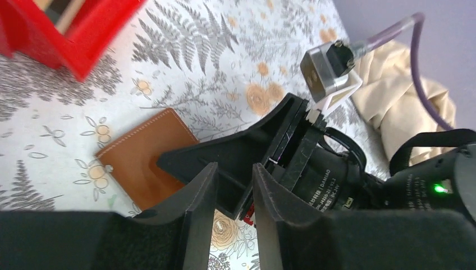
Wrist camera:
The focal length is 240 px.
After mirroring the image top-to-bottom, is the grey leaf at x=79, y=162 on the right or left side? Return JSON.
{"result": "left"}
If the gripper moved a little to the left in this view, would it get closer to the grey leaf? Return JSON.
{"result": "yes"}
